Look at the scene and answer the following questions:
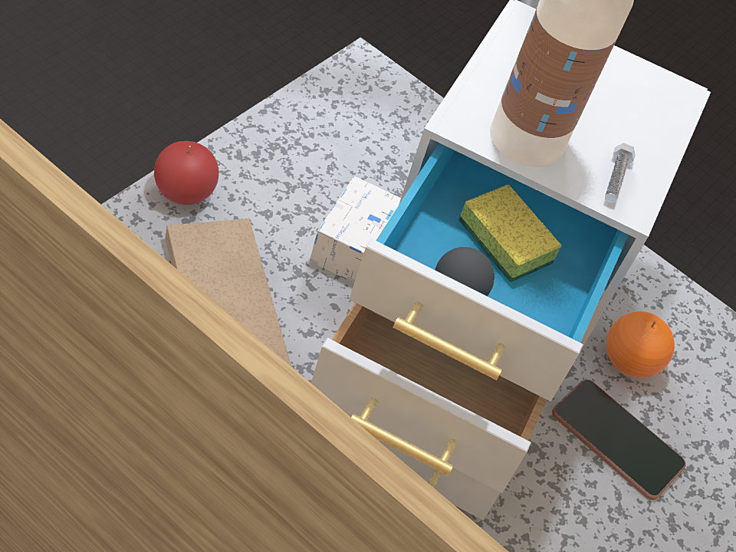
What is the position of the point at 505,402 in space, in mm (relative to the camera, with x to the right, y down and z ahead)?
(138, 127, 1226)

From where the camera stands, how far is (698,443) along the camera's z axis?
137.4 cm

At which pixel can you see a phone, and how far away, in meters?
(619, 438), 1.346 meters

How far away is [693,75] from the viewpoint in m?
3.231

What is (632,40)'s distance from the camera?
3.272 metres

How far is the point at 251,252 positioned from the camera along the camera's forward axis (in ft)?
4.533

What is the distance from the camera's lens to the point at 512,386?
1.241m

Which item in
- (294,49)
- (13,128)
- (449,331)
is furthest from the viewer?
(294,49)

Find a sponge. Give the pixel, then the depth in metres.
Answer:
[509,232], 1.201 metres

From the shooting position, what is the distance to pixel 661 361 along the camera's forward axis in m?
1.369

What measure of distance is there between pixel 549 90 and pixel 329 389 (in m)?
0.346

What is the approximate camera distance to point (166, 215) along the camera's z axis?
142.1 centimetres

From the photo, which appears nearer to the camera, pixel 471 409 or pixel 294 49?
pixel 471 409

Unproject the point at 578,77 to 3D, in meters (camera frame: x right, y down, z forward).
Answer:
(0.187, -0.176, 1.089)

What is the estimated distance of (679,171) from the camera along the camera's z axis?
299.2cm

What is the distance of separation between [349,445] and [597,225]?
68.2 cm

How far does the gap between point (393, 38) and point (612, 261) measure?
2015 mm

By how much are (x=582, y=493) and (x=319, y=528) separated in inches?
25.44

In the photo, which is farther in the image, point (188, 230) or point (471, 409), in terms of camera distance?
point (188, 230)
